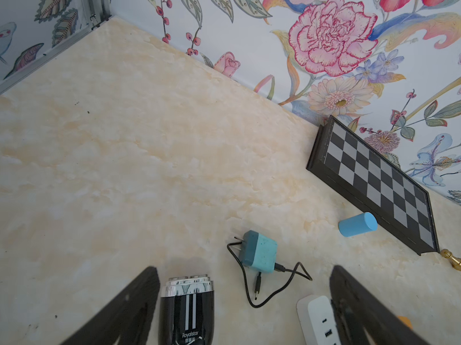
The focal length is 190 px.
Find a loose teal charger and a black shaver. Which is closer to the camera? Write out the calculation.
Loose teal charger: pixel (258, 251), depth ≈ 25.6 cm
Black shaver: pixel (185, 310), depth ≈ 19.4 cm
Comparison: 19.4 < 25.6
Closer: black shaver
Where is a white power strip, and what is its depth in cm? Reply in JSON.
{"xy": [315, 316], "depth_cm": 25.3}
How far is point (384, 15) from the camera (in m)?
0.329
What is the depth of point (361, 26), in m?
0.347
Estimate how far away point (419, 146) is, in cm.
51.8
